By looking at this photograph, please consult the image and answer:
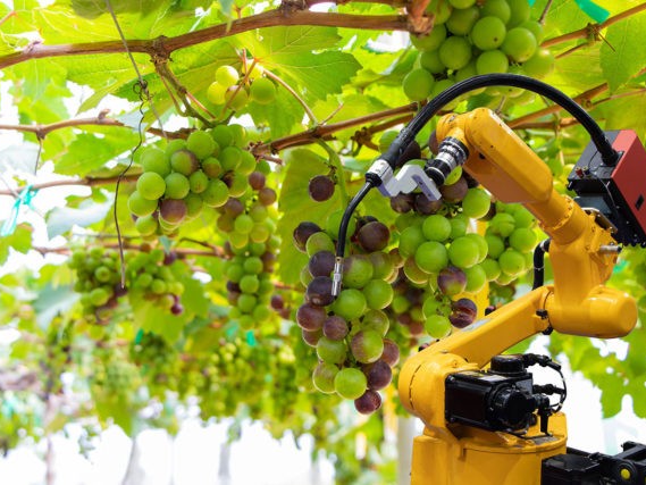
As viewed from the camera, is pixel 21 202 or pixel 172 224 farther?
pixel 21 202

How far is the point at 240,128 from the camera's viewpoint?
31.8 inches

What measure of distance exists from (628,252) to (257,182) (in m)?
0.90

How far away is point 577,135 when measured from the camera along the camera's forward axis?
4.03ft

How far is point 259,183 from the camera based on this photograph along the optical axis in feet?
3.51

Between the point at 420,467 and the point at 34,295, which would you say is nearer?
the point at 420,467

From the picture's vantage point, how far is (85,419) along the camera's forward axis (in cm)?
547

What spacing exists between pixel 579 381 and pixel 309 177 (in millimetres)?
3768

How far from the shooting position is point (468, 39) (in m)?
0.62

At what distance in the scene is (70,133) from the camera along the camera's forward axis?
1.49 metres

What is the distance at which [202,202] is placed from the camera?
2.49 ft

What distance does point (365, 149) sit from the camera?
121cm

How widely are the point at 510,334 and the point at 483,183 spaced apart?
7.3 inches

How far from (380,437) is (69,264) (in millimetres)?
2475

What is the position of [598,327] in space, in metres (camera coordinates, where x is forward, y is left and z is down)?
(0.60, -0.29, 0.09)

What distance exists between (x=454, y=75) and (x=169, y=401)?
17.7 feet

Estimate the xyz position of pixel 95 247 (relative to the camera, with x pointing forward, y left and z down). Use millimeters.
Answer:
(1574, 630, 13)

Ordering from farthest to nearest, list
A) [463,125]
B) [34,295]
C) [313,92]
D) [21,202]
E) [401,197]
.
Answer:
[34,295], [21,202], [313,92], [401,197], [463,125]

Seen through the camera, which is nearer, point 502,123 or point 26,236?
point 502,123

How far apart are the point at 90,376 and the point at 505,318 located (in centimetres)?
377

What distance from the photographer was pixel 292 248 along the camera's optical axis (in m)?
1.02

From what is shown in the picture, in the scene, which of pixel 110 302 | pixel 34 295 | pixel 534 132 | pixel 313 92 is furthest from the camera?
pixel 34 295

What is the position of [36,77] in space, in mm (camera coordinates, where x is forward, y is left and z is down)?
(1123, 568, -327)
